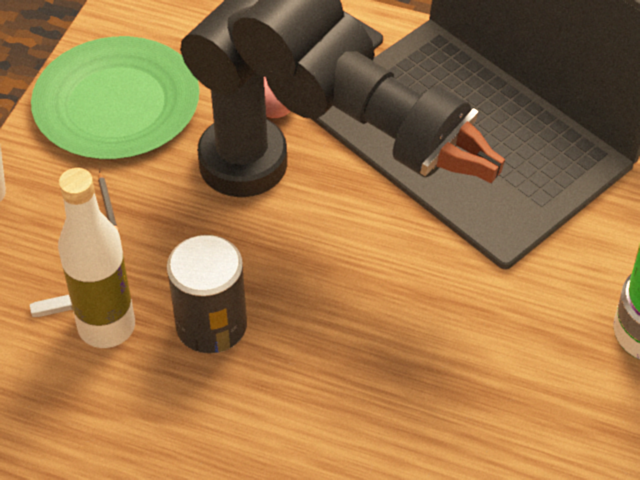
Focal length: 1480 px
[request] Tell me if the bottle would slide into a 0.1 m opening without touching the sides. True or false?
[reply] True
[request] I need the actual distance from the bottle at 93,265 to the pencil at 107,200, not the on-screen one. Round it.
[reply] About 0.2 m
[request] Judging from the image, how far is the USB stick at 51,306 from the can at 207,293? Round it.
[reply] About 0.2 m
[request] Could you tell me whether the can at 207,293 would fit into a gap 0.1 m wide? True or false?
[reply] True
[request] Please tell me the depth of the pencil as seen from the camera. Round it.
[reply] About 1.6 m
